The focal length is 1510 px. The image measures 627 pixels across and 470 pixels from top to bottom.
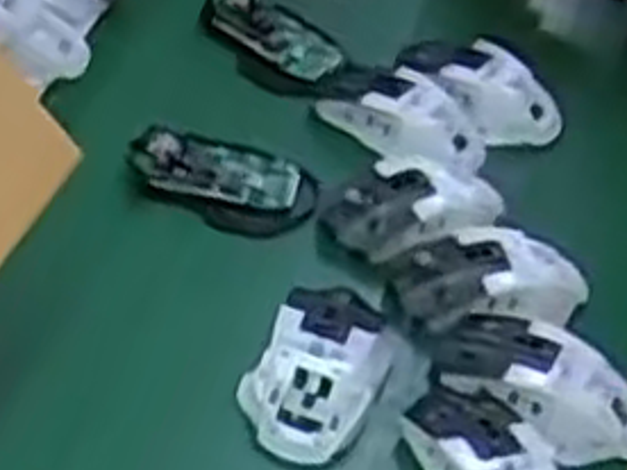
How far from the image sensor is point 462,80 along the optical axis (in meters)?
0.985

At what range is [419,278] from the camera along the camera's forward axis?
2.805 ft

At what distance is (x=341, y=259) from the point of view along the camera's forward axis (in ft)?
2.876

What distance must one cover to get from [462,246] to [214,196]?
0.489 ft

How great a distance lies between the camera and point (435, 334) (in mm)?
828

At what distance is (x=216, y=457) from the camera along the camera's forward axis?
2.492 ft

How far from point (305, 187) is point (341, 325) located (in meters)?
0.149

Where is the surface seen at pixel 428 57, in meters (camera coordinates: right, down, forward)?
(0.075, -0.116, 0.997)

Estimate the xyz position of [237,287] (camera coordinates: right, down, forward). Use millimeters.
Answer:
(-42, 29, 842)

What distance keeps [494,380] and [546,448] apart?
0.045 meters

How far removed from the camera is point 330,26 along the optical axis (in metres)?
1.030

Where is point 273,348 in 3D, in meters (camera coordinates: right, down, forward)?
(-0.021, 0.058, 0.784)

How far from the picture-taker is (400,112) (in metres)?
0.926

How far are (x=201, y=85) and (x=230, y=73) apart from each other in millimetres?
30

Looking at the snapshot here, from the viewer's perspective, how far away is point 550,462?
29.93 inches

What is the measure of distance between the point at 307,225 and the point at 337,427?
159 mm

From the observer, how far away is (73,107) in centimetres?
94.0

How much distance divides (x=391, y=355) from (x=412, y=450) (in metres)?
0.062

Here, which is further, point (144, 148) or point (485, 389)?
point (144, 148)
